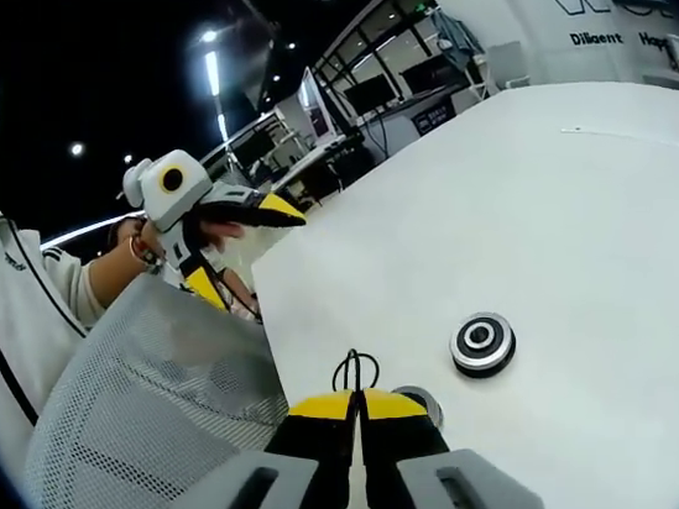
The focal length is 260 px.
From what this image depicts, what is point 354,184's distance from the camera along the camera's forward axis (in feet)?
2.205

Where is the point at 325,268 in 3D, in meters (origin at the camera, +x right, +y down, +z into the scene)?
(-0.020, 0.021, 0.380)

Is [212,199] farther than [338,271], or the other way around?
[338,271]

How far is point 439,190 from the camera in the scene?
374 mm

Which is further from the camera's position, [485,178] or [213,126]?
[213,126]

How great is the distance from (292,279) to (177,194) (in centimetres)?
23.4

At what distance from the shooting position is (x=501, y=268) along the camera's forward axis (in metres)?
0.194

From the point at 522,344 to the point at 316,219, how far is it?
20.61 inches

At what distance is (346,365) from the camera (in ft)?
0.689

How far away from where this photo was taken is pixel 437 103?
1877 millimetres

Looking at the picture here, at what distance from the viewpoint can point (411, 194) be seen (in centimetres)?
41.9

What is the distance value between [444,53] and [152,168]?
8.346 ft

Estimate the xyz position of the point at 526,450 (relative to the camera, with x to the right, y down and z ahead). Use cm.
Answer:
(9.8, 10.2, 8.1)

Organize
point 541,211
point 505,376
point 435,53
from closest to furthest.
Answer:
point 505,376, point 541,211, point 435,53

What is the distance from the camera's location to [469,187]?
0.330 m

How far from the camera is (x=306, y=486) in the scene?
41 mm

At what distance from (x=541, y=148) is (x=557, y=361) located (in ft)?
1.168
